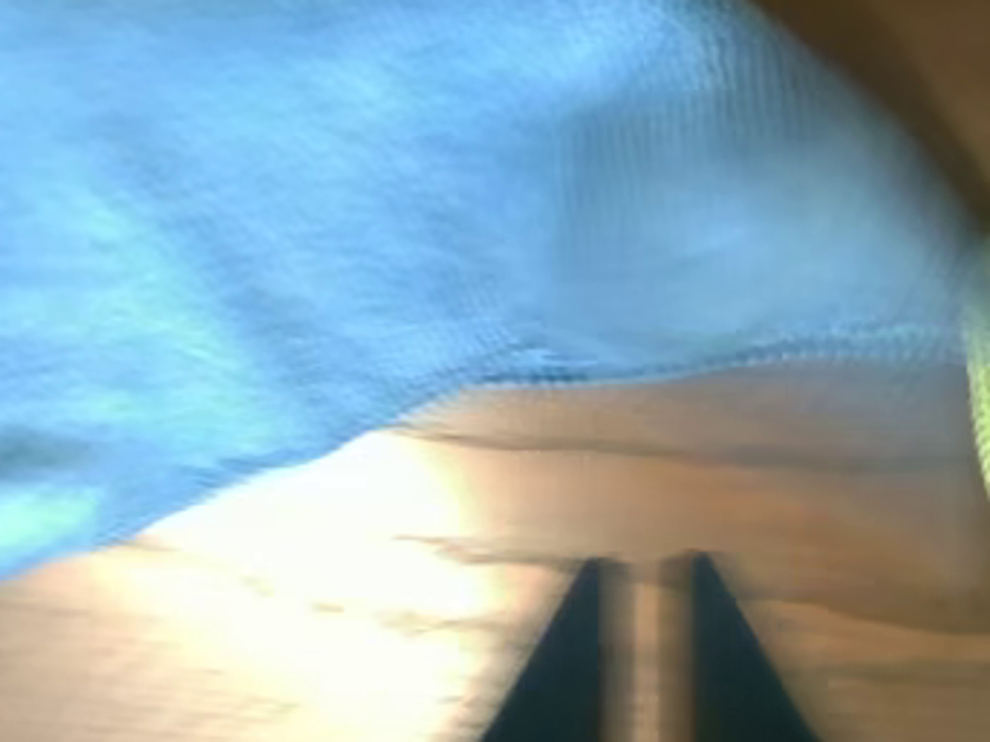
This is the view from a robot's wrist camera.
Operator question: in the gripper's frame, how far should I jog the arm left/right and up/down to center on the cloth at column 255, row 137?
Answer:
Go 6.2 cm left and 3.0 cm up.
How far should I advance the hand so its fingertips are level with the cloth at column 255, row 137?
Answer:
Roughly 7.5 cm.
